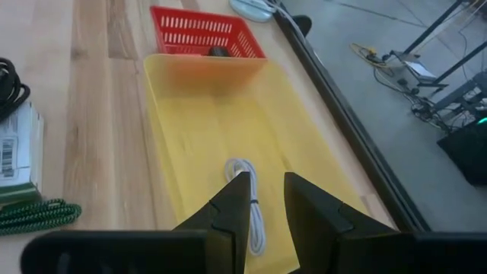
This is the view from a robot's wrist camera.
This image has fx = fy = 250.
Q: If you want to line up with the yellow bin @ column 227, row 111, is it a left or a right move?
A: left
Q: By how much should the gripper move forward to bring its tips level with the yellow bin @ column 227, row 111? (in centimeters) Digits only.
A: 25.8
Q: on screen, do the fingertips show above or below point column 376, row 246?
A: above
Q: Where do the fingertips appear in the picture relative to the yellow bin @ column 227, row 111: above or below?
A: below
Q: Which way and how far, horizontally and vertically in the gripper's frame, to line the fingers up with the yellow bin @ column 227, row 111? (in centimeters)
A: 3.7 to the left, 3.4 down
